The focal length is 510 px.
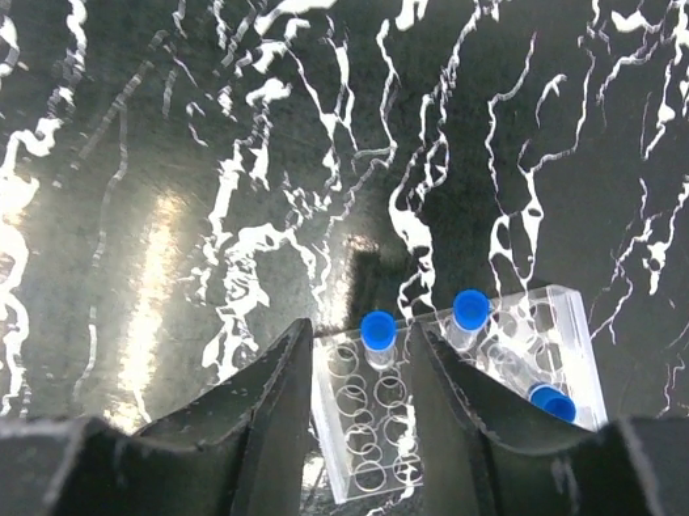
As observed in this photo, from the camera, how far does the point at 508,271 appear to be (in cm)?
26.4

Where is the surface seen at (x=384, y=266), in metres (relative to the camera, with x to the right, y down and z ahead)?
(0.021, 0.005, 0.271)

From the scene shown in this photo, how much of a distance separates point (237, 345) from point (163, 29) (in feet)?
0.57

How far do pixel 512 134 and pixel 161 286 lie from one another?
8.01 inches

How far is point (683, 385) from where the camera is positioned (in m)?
0.26

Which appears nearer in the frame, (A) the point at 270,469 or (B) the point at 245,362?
(A) the point at 270,469

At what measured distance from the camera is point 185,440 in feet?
0.22

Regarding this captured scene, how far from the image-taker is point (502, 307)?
0.866 feet

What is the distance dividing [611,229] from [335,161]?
147mm

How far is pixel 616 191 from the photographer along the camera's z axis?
0.26 meters

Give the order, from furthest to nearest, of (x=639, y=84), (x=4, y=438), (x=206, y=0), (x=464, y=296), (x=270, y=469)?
(x=206, y=0) > (x=639, y=84) > (x=464, y=296) > (x=270, y=469) > (x=4, y=438)

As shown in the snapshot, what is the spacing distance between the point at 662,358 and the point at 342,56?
22.9cm

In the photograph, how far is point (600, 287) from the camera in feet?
0.85

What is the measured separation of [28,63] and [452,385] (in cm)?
30.1

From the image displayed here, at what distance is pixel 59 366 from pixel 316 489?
0.16 meters

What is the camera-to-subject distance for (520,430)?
0.07 m

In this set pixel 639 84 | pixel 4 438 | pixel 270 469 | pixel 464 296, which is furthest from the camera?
pixel 639 84

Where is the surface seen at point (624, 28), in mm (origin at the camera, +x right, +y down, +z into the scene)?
(142, -117, 254)

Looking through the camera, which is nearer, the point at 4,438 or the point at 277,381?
the point at 4,438

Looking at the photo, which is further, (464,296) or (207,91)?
(207,91)

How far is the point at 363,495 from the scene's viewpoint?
0.28 metres

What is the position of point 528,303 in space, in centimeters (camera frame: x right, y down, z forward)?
(9.6, 2.3, 26.2)

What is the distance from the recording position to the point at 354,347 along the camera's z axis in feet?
0.89
